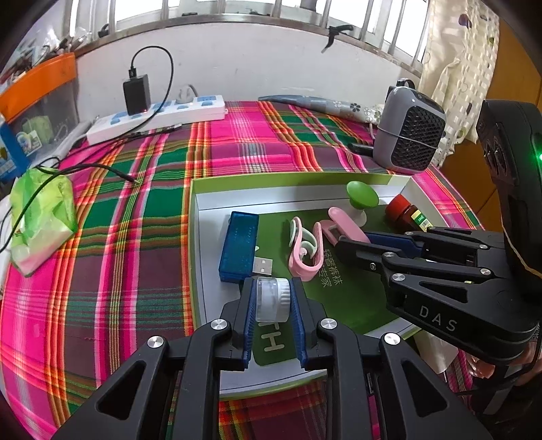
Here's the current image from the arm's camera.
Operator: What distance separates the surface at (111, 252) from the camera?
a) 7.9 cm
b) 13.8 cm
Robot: b
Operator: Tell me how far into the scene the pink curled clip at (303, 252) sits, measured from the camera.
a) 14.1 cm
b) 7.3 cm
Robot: a
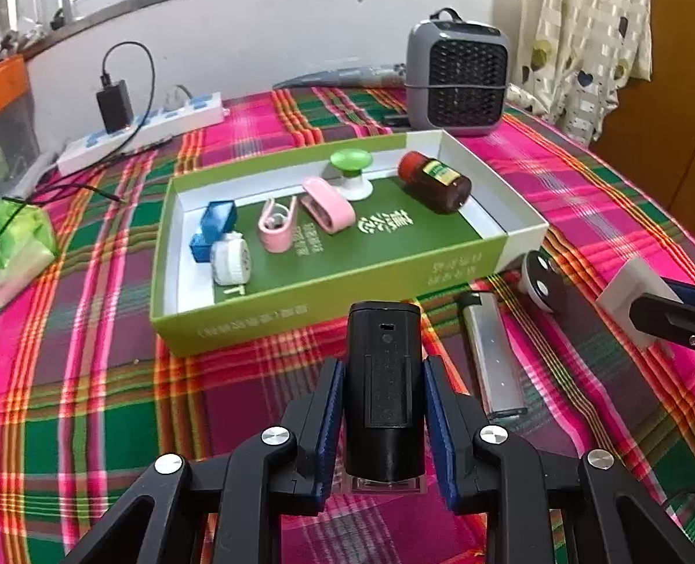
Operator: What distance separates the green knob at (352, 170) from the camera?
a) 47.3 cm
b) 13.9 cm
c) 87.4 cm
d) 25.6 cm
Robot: d
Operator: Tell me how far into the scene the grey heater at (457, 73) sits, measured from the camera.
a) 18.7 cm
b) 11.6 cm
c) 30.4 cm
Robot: c
